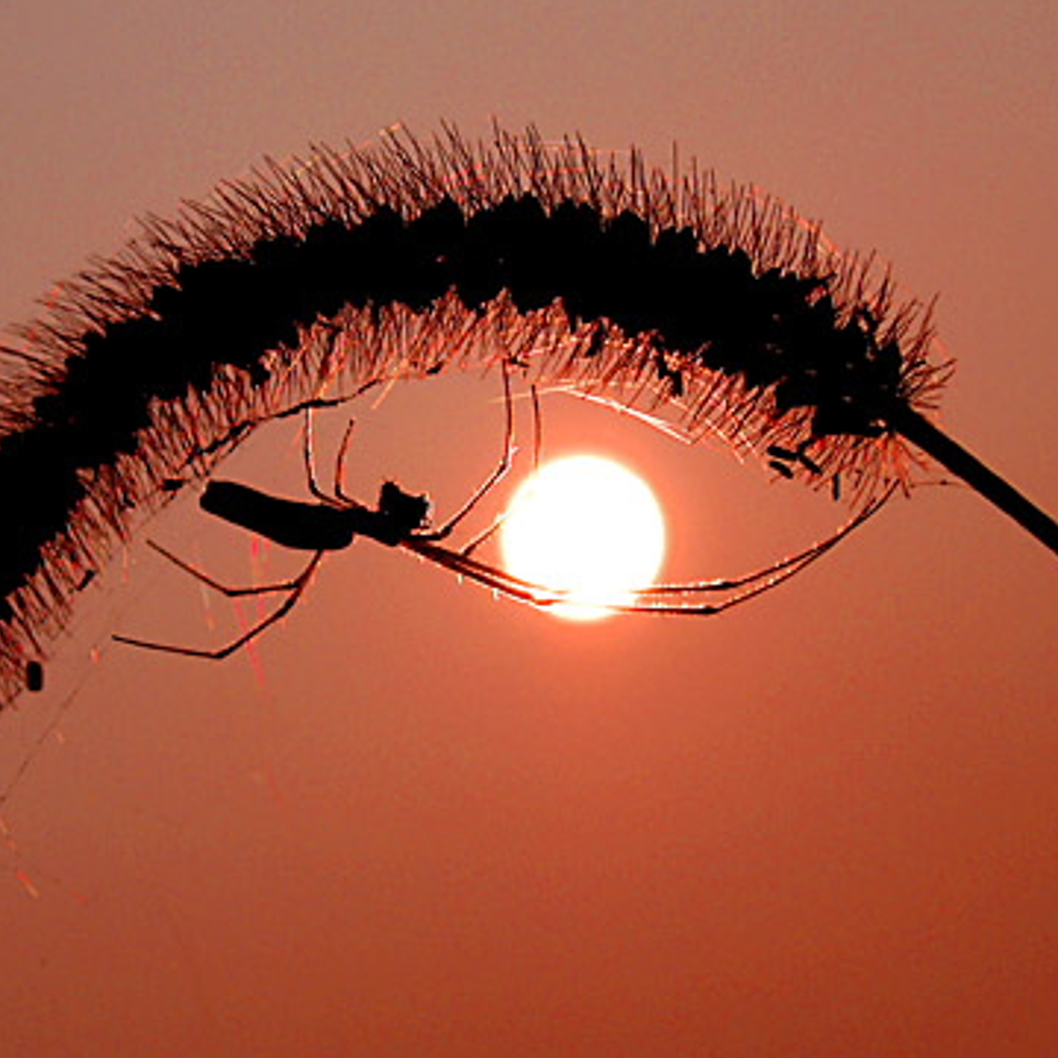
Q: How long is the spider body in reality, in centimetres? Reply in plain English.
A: Maybe 1.1 centimetres.
